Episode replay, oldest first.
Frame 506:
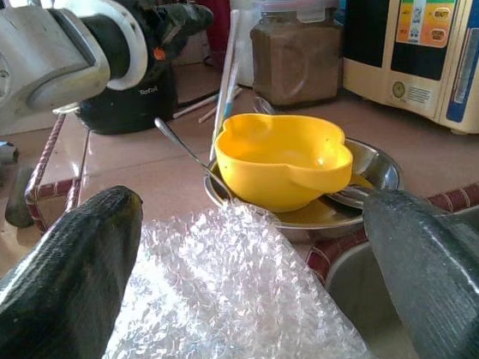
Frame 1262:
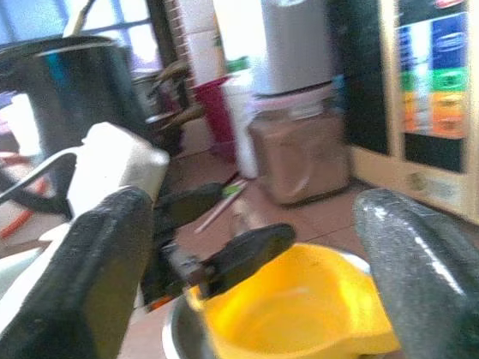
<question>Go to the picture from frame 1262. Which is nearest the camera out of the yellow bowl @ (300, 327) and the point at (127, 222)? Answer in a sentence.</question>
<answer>Of the yellow bowl @ (300, 327) and the point at (127, 222), the camera is closer to the point at (127, 222).</answer>
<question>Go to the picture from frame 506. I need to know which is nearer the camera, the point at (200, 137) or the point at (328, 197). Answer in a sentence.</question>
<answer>Weighing the point at (200, 137) against the point at (328, 197) for camera distance, the nearer is the point at (328, 197).</answer>
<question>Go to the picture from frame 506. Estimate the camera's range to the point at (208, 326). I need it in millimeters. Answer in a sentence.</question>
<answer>From where the picture was taken, the point at (208, 326) is about 160mm away.</answer>
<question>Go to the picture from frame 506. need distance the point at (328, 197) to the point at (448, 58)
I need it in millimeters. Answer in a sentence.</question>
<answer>The 3D distance between the point at (328, 197) and the point at (448, 58) comes to 196mm.</answer>
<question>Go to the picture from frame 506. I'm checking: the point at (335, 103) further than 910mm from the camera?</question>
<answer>No.</answer>
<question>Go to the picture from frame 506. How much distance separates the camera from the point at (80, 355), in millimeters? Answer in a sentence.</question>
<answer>The camera's distance to the point at (80, 355) comes out to 62mm.</answer>
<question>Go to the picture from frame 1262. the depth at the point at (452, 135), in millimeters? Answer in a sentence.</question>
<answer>The camera's distance to the point at (452, 135) comes out to 299mm.</answer>
